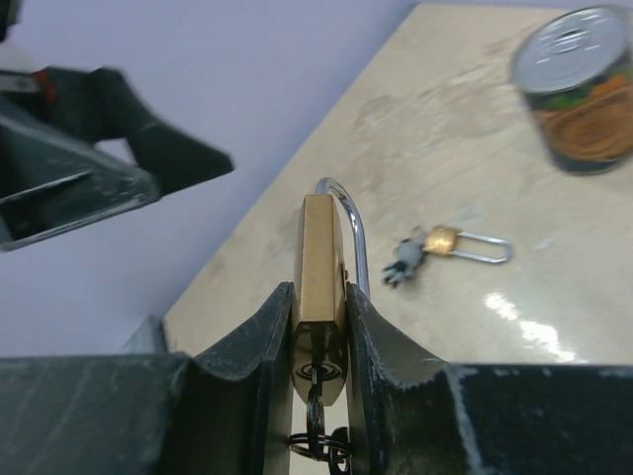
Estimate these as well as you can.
Quick one: depth of the brass padlock at (x=320, y=271), in centimeters? Leave out the unit.
10.5

Kindly provide the distance between the brass padlock at (x=320, y=271) and pixel (x=228, y=134). (Unit: centimeters) Leave out the unit.
58.1

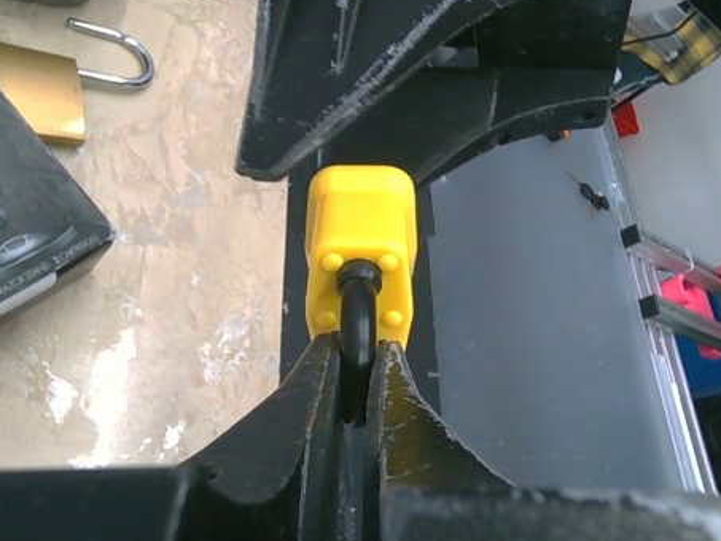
Quick one: depth of pixel (x=650, y=190), in centimeters? Leave out the unit.
264.7

Kindly provide the distance between pixel (x=455, y=323) and pixel (x=250, y=13). (Unit: centimeters) Leave out the unit.
35.4

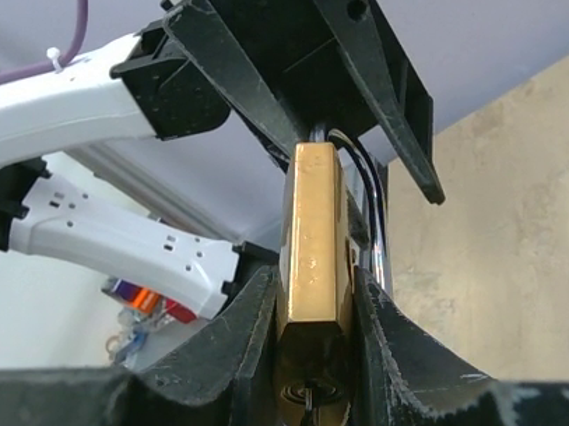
Quick one: depth of pixel (x=502, y=344), in centimeters? Leave out the unit.
44.6

Kindly provide the distance between pixel (x=319, y=119) and pixel (x=73, y=418). (Unit: centimeters) Leave out the unit.
23.3

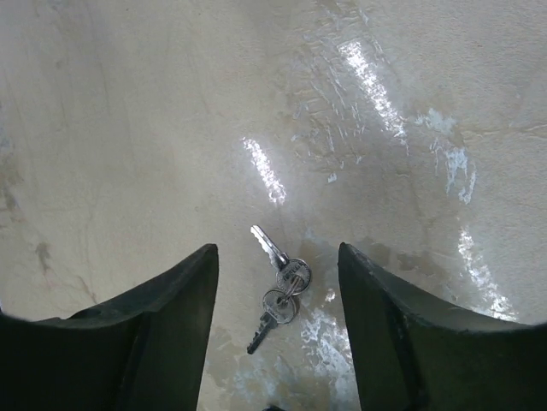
Quick one: depth of the table at (x=128, y=128), in centimeters? Leave out the unit.
22.3

Kindly provide the distance between the table at (x=128, y=128) and the keys at (x=282, y=287). (Unit: centimeters) Leave out the unit.
14.6

